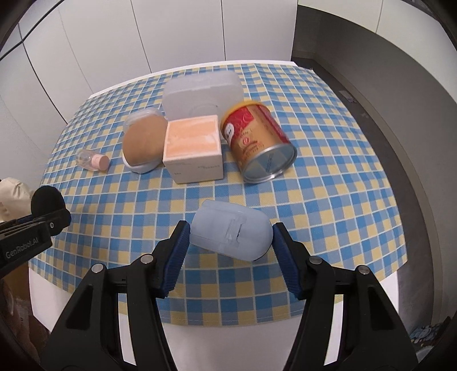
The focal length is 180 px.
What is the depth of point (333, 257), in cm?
13.5
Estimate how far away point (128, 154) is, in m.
0.174
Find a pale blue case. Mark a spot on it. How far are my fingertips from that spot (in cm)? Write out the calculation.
Where the fingertips would meet: pixel (230, 228), depth ~ 12.9 cm
Pale blue case: pixel (231, 229), depth ~ 11.7 cm
Ahead = object depth - fingertip depth = 11.7 - 12.9 = -1.2 cm
Right of the fingertips ~ 0.1 cm
Down from the fingertips ~ -0.3 cm
Total distance = sqrt(ahead**2 + right**2 + down**2) = sqrt((-1.2)**2 + 0.1**2 + (-0.3)**2) = 1.2 cm
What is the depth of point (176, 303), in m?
0.123
